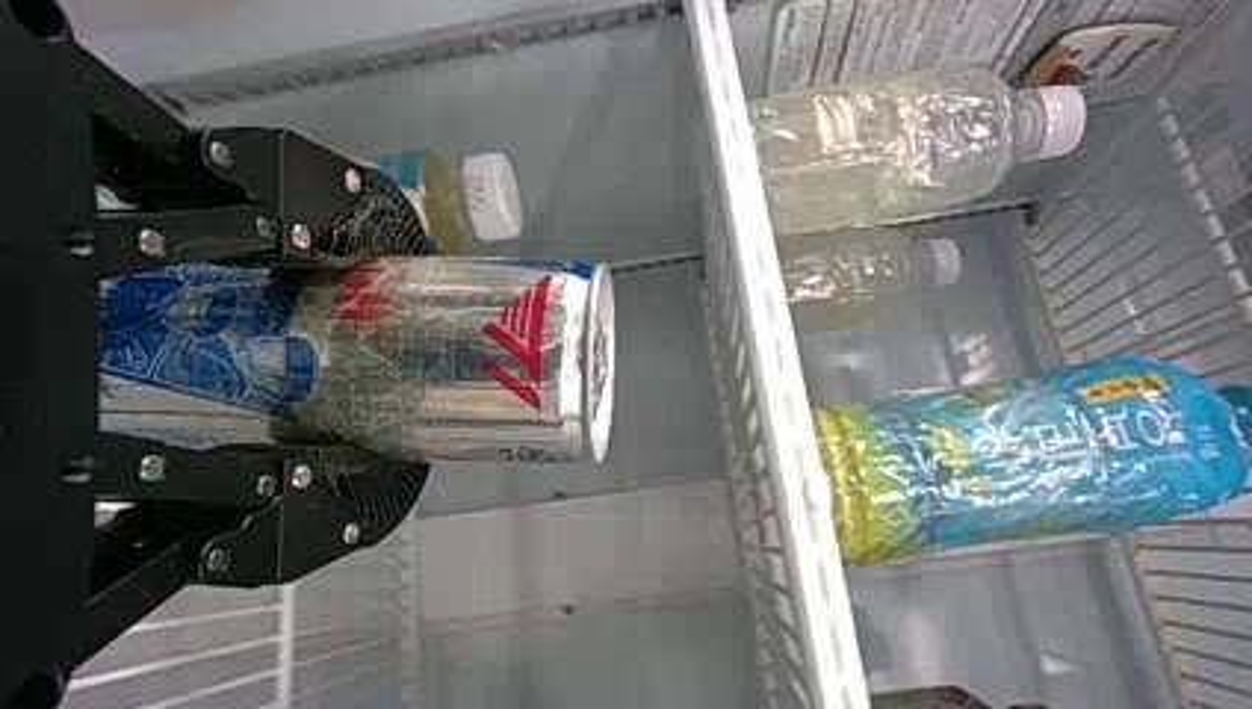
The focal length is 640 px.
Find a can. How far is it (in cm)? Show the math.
Pixel: (414, 358)
Opposite edges: (357, 267), (357, 444)
Apparent size = 444 - 267 = 177 px
Actual size: about 4.3 cm
Distance = focal length * actual size / apparent size = 640 * 4.3 / 177 = 15.5 cm
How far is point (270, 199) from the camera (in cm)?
12.7
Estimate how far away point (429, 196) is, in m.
0.282
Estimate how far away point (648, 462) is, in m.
0.542
